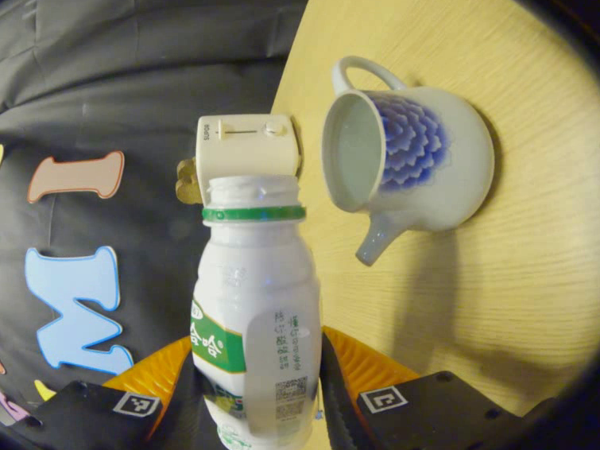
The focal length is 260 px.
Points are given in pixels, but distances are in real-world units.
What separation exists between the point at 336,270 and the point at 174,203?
1.282 feet

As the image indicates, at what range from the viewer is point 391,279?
8.74 inches

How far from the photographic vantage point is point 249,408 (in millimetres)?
83

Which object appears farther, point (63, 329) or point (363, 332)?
point (63, 329)

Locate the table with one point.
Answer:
(508, 265)

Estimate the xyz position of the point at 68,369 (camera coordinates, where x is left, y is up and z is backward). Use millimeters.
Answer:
(547, -427, -327)

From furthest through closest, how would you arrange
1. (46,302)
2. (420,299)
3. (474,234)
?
(46,302) > (420,299) > (474,234)

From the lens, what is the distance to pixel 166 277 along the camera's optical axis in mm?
465

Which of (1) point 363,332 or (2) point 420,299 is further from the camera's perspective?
(1) point 363,332

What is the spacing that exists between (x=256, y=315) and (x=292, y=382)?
0.139 feet

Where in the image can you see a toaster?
(246, 146)

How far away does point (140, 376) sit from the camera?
74 millimetres

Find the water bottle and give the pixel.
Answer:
[256,312]

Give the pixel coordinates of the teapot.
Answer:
[410,158]

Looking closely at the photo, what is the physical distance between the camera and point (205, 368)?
0.293 feet

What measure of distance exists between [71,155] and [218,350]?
74.0 cm

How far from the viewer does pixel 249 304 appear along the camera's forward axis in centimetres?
8.2

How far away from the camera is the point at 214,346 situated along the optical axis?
0.09 meters

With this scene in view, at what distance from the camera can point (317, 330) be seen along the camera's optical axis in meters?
0.10

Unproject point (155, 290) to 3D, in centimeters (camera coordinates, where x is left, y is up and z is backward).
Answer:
(29.6, -16.0, -45.2)

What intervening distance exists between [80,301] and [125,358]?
18.0 centimetres
